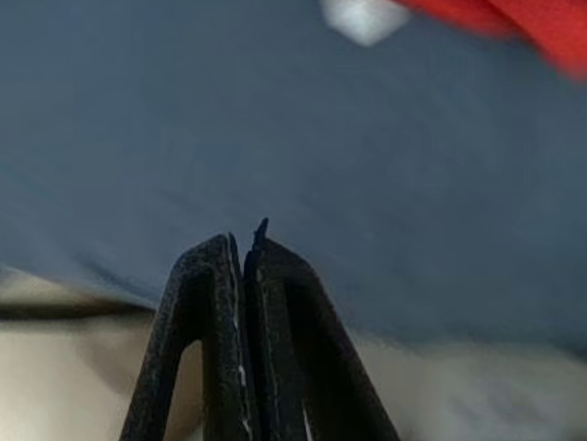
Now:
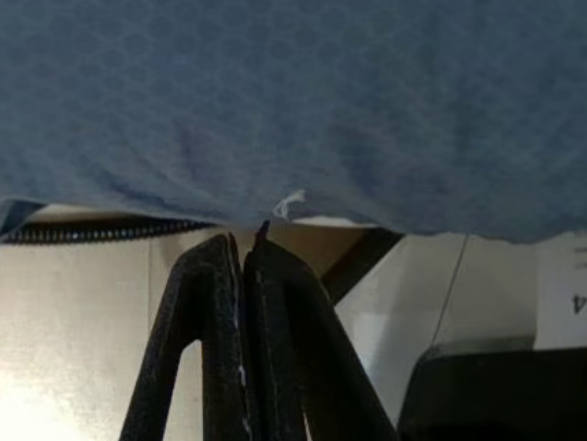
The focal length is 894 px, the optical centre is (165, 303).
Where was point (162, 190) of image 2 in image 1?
[126, 273]
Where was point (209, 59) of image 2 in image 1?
[191, 161]
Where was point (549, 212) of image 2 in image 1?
[455, 324]
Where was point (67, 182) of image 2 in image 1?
[40, 251]
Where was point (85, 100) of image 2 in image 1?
[79, 185]
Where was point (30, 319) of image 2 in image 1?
out of view
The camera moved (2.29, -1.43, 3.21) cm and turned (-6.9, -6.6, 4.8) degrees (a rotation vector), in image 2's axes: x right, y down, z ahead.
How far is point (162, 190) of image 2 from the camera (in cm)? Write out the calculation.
Match in image 1: (126, 273)
Lens distortion: small
Corrected for the turn = (126, 273) rotated by (6.9, 6.6, -4.8) degrees = (222, 163)
Parallax in x = 222 − 162 = 60 px
Pixels from centre = 222 − 165 = 57 px
Depth = (focal length × move right − pixels from centre × move ahead) ÷ parallax = (894 × 2.29 − 57 × 3.21) ÷ 60 = (2047.26 − 182.97) ÷ 60 = 1864.29 ÷ 60 = 31.1 cm
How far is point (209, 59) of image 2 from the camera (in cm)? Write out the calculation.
Match in image 1: (191, 161)
Lens distortion: small
Corrected for the turn = (191, 161) rotated by (6.9, 6.6, -4.8) degrees = (280, 40)
Parallax in x = 280 − 209 = 71 px
Pixels from centre = 280 − 165 = 115 px
Depth = (focal length × move right − pixels from centre × move ahead) ÷ parallax = (894 × 2.29 − 115 × 3.21) ÷ 71 = (2047.26 − 369.15) ÷ 71 = 1678.11 ÷ 71 = 23.6 cm
